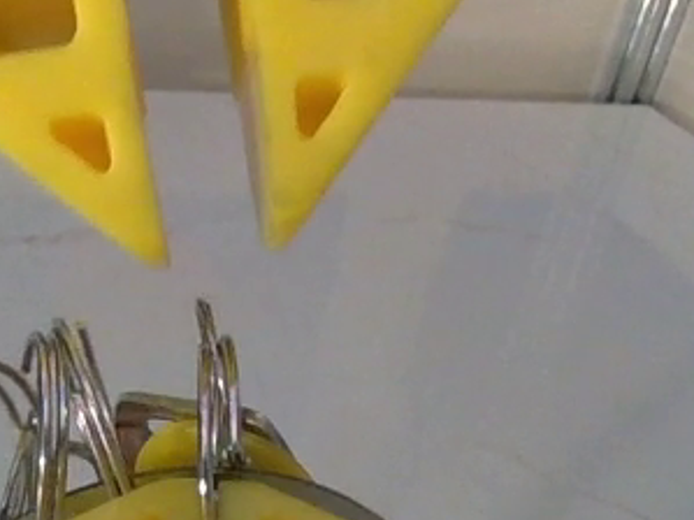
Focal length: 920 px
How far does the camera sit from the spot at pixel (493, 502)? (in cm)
35cm
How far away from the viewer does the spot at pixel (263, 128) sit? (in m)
0.09m
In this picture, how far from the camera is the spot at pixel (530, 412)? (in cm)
41cm
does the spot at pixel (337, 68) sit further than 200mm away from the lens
no
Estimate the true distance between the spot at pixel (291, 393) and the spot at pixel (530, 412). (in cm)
10cm
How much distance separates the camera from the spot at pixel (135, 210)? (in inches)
3in
